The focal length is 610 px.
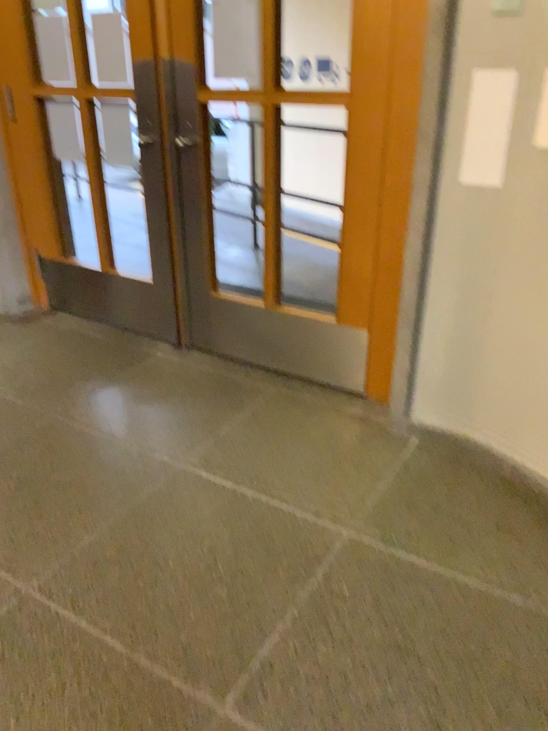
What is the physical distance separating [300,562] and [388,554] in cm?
27

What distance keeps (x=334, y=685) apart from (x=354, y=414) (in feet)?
4.00

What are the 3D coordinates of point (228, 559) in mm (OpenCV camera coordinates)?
(-132, 602, 1810)

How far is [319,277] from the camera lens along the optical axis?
4.06 meters

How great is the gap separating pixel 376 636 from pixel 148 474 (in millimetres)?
986

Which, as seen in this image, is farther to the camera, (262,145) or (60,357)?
(60,357)

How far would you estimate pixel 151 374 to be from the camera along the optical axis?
2861 mm

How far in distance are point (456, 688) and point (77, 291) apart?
2820mm

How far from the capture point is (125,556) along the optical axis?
1.82 meters

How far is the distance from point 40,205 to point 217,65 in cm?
141

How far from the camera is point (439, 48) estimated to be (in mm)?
1842

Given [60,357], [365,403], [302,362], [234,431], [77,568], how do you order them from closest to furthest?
1. [77,568]
2. [234,431]
3. [365,403]
4. [302,362]
5. [60,357]

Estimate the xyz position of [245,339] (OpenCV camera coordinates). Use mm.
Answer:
(-132, -85, 2934)

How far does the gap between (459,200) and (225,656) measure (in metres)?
1.54

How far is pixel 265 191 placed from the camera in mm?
2549

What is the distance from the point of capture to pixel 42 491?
2.10 metres

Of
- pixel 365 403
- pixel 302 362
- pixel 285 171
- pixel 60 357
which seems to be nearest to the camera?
pixel 365 403

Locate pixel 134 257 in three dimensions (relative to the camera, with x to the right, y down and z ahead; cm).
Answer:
(-99, -72, 435)

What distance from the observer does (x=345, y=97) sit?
2.23 metres

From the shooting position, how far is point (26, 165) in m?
3.28

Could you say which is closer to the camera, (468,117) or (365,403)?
(468,117)

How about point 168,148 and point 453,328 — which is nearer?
point 453,328

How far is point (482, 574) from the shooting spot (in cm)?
175
